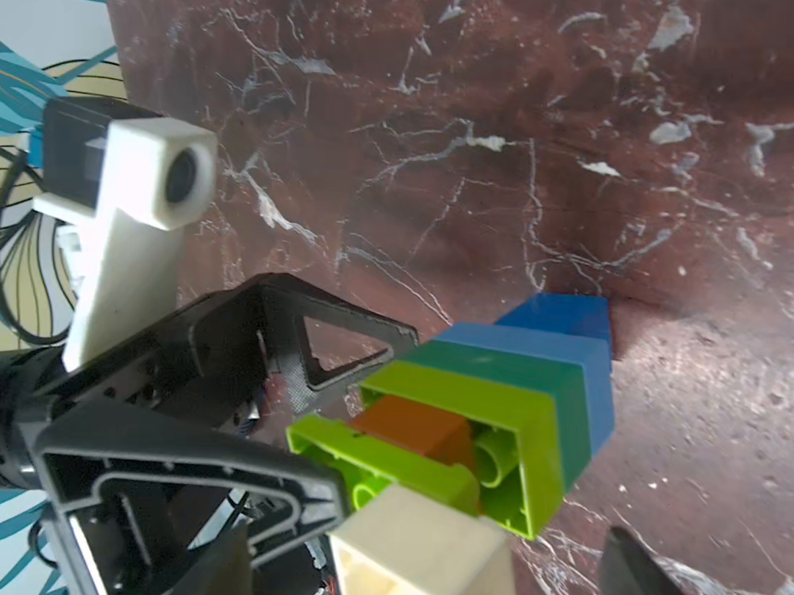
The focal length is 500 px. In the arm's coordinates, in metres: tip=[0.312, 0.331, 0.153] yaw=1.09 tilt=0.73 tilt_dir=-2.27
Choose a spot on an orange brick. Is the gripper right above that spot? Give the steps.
Orange brick: pixel (420, 429)
Where the gripper would land: (443, 533)
Offset right in the image ≈ -0.029 m
Offset up in the image ≈ -0.004 m
Image right, in the arm's axes = (cos(yaw), sin(yaw)) = (cos(1.09), sin(1.09)) = (0.462, 0.887)
Image up, in the arm's axes = (-sin(yaw), cos(yaw)) = (-0.887, 0.462)
Move = offset right × image right + offset up × image up = -0.029 × (0.462, 0.887) + (-0.004) × (-0.887, 0.462) = (-0.010, -0.028) m
Goal = tip + move = (0.312, 0.331) + (-0.010, -0.028) = (0.302, 0.303) m
Distance to move = √((-0.010)² + (-0.028)²) = 0.030 m
Lined up (within 0.02 m)? 0.030 ≥ 0.02, so no
